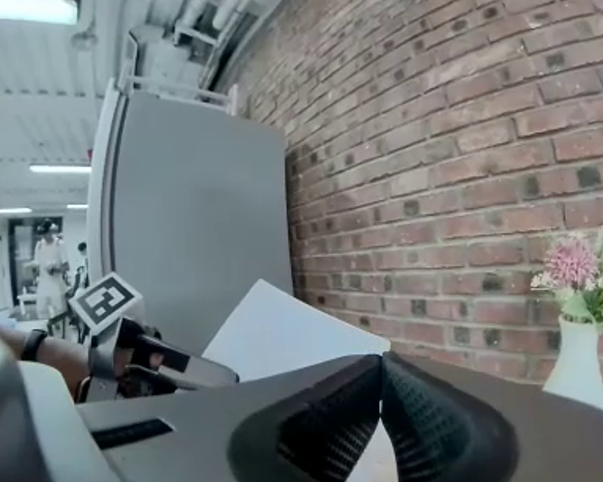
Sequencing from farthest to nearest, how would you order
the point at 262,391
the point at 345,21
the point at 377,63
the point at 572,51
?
the point at 345,21, the point at 377,63, the point at 572,51, the point at 262,391

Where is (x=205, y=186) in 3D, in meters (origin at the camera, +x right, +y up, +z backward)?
(-0.273, 0.148, -0.677)

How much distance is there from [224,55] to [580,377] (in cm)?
267.5

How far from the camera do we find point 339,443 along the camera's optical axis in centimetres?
7.5

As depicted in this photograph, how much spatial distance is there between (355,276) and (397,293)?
14.8 cm

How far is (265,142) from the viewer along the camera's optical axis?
0.789 metres

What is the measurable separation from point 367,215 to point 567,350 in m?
0.528

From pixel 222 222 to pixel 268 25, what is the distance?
54.88 inches

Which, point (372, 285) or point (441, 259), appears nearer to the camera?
point (441, 259)

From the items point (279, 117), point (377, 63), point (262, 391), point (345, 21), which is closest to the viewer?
point (262, 391)

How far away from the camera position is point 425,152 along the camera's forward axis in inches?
18.14

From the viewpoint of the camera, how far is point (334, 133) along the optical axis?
2.358ft

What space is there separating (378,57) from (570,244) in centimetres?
68.8

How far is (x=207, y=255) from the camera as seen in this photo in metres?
0.671

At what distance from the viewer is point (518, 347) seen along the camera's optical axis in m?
0.306

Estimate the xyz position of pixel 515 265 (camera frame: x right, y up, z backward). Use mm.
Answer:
(384, -50, -315)

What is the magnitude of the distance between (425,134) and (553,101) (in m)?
0.281

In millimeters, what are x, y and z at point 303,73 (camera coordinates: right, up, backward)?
(-32, 686, -878)

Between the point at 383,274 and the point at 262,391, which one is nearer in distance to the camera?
the point at 262,391

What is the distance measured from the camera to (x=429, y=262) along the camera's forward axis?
47.1 cm

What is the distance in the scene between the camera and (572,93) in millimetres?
192

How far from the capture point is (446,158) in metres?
0.421
